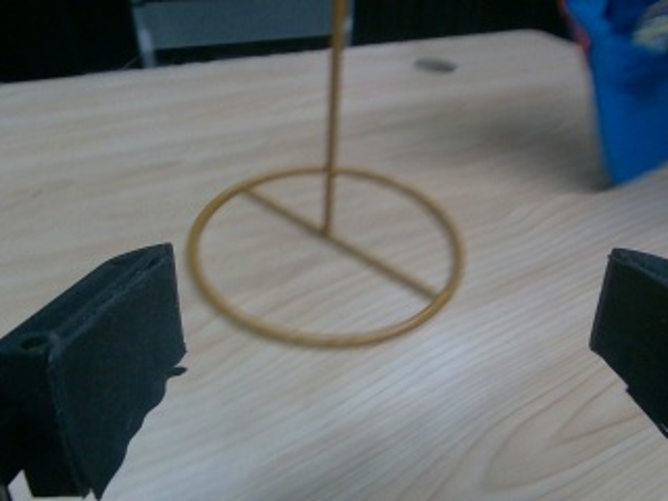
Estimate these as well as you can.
- How far does the camera sit from the spot at 297,186? In inches, please. A rough figure will do. Say it as you would aloud.
- twelve inches
- Is the spot at 458,426 farther from the camera than the spot at 355,249? Return a boolean.
- false
- For this image, determine the depth of the spot at 431,161. In inches, please. A rough figure will do. Say it as you would aloud.
- fourteen inches
- the spot at 554,99 or the spot at 366,274 nearer to camera
- the spot at 366,274
- For this image, determine the depth of the spot at 211,255. In inches, please. A rough figure will do. Say it as you would aloud.
- ten inches
